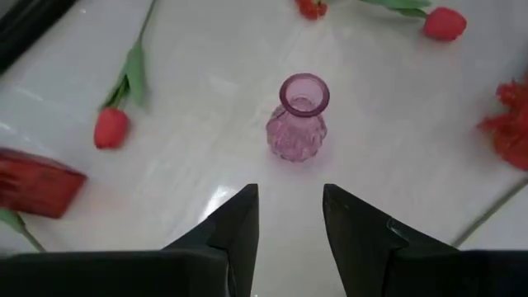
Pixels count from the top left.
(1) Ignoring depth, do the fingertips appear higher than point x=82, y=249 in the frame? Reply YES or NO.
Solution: YES
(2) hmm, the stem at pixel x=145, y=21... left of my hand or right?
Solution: left
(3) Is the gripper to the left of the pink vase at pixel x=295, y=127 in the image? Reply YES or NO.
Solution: YES
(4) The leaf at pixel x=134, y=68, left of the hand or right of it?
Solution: left
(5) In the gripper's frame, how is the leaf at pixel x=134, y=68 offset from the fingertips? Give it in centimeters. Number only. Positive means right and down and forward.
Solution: -17.2, -3.9, 24.1
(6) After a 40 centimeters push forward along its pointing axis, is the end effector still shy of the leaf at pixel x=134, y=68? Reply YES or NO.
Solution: NO
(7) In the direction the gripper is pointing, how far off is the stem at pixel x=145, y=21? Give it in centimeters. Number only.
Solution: 30.4
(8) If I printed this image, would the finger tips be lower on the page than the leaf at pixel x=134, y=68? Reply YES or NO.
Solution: YES
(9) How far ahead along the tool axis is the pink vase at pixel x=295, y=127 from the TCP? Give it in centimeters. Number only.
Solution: 13.2
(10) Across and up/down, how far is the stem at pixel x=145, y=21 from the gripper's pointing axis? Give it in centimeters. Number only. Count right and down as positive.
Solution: -17.7, -9.8
